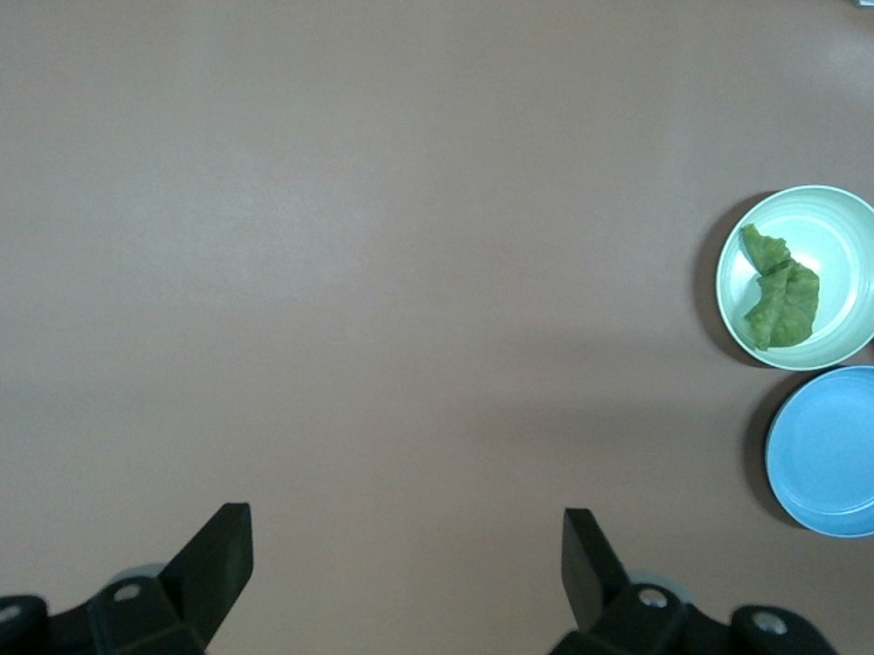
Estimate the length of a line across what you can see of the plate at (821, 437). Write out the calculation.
Actual size ≈ 17.8 cm
Edge pixels: (820, 375), (820, 531)
Size in pixels = 531 - 375 = 156 px
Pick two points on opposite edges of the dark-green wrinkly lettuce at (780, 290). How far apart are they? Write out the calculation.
Actual size ≈ 11.6 cm
Edge pixels: (779, 239), (783, 346)
Size in pixels = sqrt((783 - 779)^2 + (346 - 239)^2) = 107 px
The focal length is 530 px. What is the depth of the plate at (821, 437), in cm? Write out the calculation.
Depth = focal length * actual size / size in pixels = 530 * 17.8 / 156 = 60.5 cm
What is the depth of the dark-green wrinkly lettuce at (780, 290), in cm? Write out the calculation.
Depth = focal length * actual size / size in pixels = 530 * 11.6 / 107 = 57.5 cm
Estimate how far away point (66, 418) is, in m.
0.586
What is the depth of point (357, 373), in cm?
58.8
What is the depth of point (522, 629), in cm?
62.2
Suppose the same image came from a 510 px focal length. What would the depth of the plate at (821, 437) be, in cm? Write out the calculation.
Depth = focal length * actual size / size in pixels = 510 * 17.8 / 156 = 58.2 cm
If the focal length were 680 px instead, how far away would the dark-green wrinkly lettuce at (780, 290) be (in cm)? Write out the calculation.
Depth = focal length * actual size / size in pixels = 680 * 11.6 / 107 = 73.7 cm
